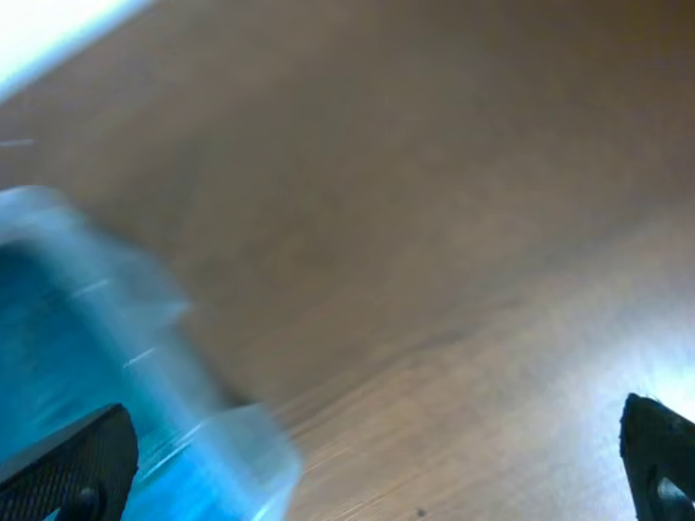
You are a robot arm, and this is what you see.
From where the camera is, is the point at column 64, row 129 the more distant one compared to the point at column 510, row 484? yes
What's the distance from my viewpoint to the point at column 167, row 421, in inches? 16 inches
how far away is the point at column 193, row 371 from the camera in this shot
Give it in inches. 16 inches
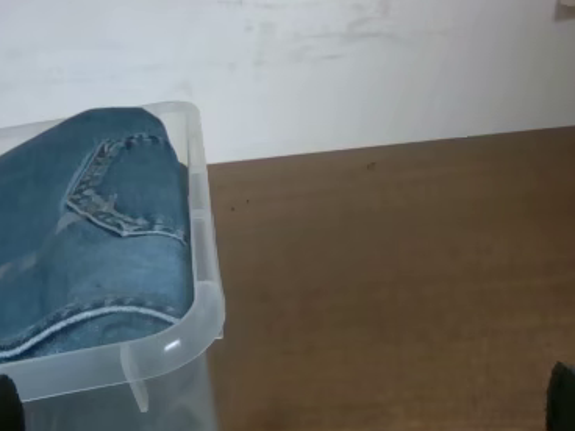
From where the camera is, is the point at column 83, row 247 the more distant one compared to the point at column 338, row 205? no
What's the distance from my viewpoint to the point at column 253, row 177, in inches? 23 inches
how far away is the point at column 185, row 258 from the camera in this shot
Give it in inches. 9 inches
